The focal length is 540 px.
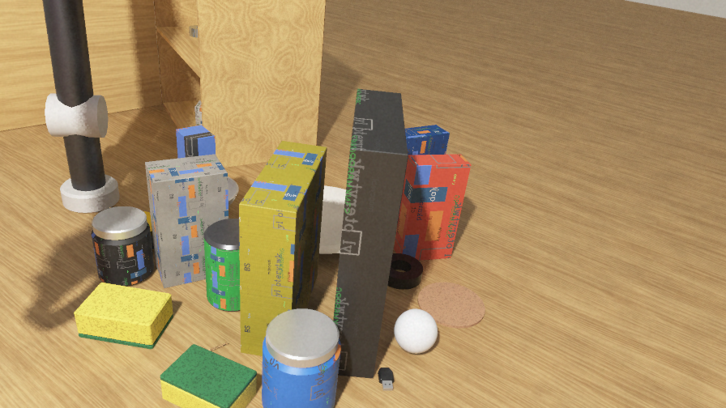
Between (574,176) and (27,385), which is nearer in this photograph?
(27,385)

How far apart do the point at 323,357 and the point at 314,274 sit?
25.7 cm

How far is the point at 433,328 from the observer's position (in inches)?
27.26

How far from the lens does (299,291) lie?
2.226 ft

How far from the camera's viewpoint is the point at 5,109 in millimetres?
1146

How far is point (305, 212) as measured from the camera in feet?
2.091

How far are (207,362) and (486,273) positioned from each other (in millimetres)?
470

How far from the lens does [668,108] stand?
5.979ft

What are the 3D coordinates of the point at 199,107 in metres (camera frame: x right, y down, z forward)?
(-0.377, -0.223, 1.256)

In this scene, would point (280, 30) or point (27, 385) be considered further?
point (280, 30)

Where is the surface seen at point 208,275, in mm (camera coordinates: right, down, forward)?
(-206, 96, 728)

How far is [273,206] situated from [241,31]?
547mm

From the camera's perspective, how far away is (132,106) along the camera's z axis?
1.332 metres

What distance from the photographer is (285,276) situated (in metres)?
0.617

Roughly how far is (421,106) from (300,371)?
1.154 metres

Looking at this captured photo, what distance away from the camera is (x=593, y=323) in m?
0.806

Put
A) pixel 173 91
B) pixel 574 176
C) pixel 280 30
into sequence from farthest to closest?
pixel 173 91, pixel 574 176, pixel 280 30
